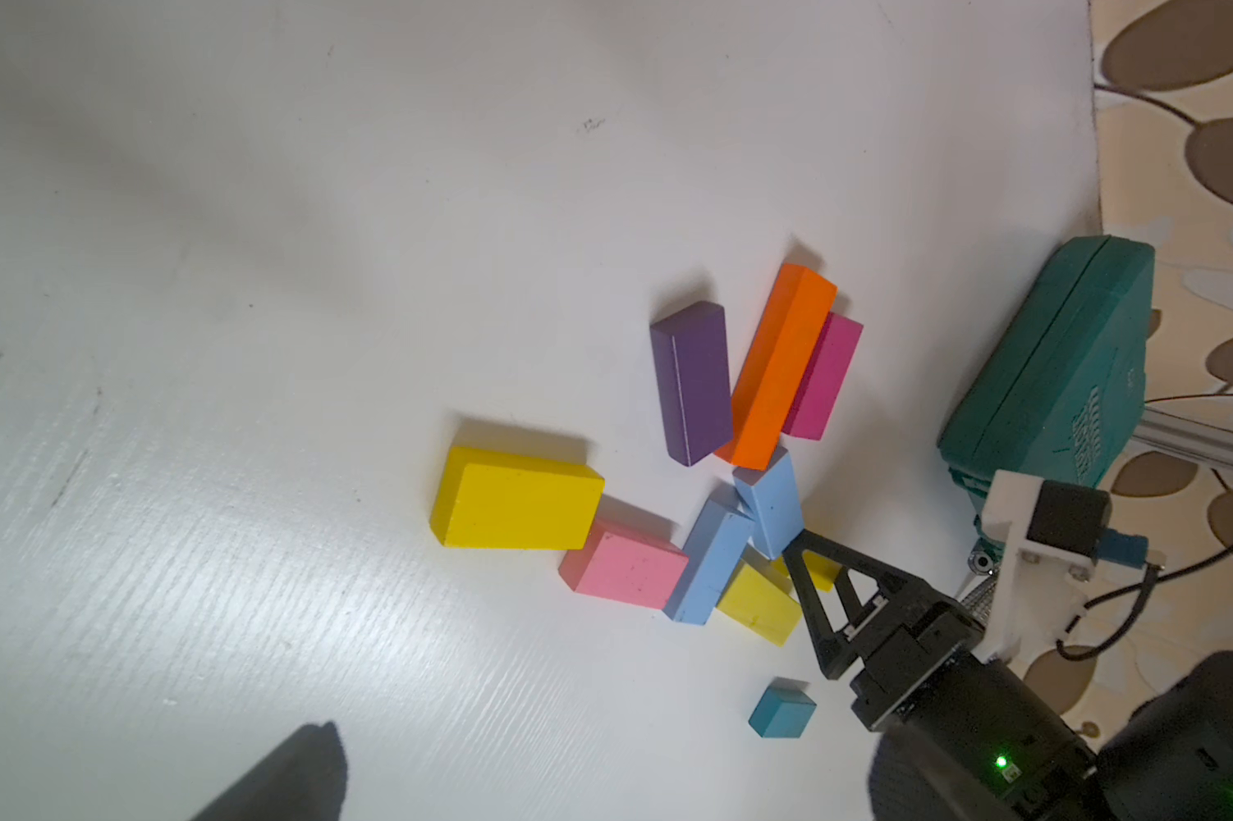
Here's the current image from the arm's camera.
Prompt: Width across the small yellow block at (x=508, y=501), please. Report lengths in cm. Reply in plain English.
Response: The physical width of the small yellow block at (x=508, y=501) comes out to 3.2 cm.

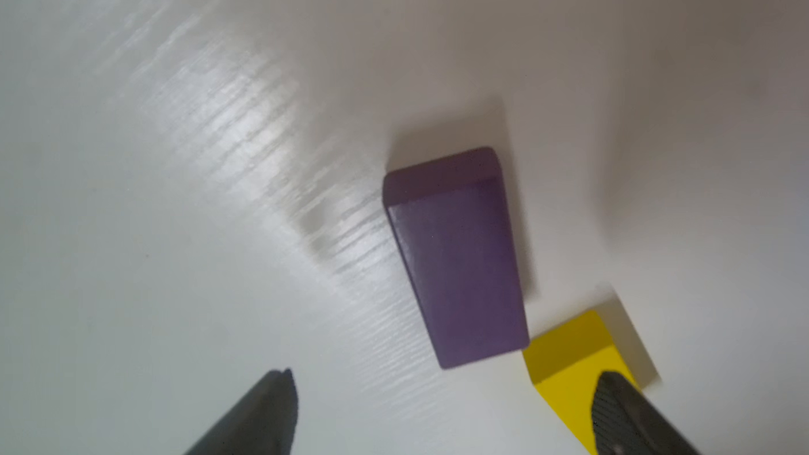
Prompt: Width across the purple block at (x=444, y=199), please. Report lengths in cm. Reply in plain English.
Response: The physical width of the purple block at (x=444, y=199) comes out to 2.8 cm.

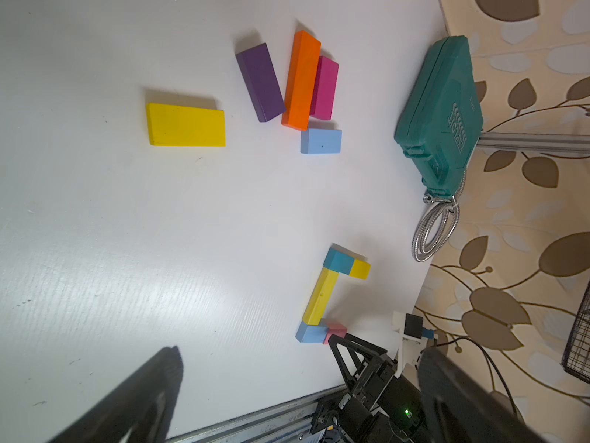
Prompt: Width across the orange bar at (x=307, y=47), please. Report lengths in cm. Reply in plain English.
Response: The physical width of the orange bar at (x=307, y=47) comes out to 3.0 cm.

